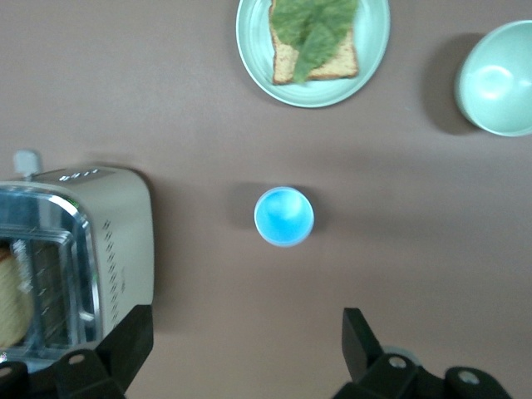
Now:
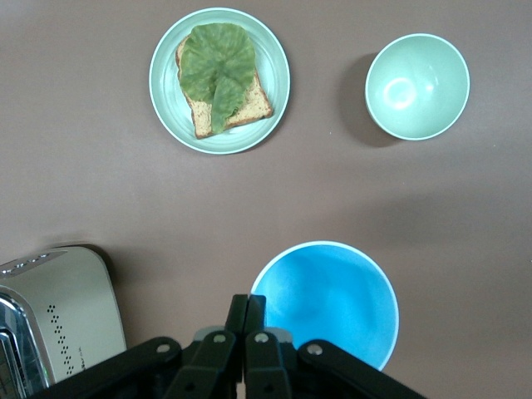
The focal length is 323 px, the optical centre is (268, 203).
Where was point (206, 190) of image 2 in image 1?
[267, 140]
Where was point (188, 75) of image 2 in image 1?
[280, 12]
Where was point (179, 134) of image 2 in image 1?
[256, 75]
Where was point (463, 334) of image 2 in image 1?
[476, 331]
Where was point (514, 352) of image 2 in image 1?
[518, 356]
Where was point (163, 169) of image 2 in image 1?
[227, 109]
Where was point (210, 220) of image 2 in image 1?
[264, 171]
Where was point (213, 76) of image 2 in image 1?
[306, 20]
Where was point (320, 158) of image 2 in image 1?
[390, 132]
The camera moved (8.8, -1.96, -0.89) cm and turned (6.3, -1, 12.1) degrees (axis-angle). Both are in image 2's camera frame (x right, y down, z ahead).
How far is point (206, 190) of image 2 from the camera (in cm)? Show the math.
In image 1: (267, 140)
Lens distortion: small
Without the rotation = (267, 140) rotated by (-6.3, 1, -12.1) degrees = (263, 177)
Shift in x = 263 - 206 = 57 px
Pixels from centre = 263 - 268 = -5 px
Depth = (focal length · move right - pixels from centre · move ahead) / shift = (323 · 8.8 - (-5) · (-0.89)) / 57 = (2842.4 - 4.45) / 57 = 2837.95 / 57 = 49.8 cm
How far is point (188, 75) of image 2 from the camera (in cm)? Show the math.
In image 1: (280, 12)
Lens distortion: small
Without the rotation = (280, 12) rotated by (-6.3, 1, -12.1) degrees = (250, 58)
Shift in x = 250 - 188 = 62 px
Pixels from centre = 250 - 268 = -18 px
Depth = (focal length · move right - pixels from centre · move ahead) / shift = (323 · 8.8 - (-18) · (-0.89)) / 62 = (2842.4 - 16.02) / 62 = 2826.38 / 62 = 45.6 cm
